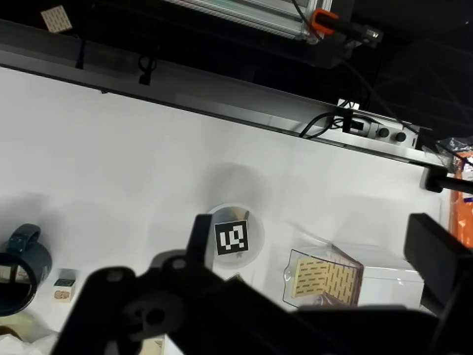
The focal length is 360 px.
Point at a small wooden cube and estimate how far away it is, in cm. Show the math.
Position in the image: (64, 285)
Edges: (61, 302), (64, 278)
Span in the image = sqrt((64 - 61)^2 + (302 - 278)^2) = 24 px
Physical span ≈ 4.0 cm
Distance from the camera = focal length * physical span / span in the image = 360 * 4.0 / 24 = 60.0 cm
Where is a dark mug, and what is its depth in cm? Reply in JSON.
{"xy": [5, 274], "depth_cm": 58.8}
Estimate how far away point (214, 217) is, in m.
0.62
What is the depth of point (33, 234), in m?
0.59
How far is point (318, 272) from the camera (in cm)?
71.2
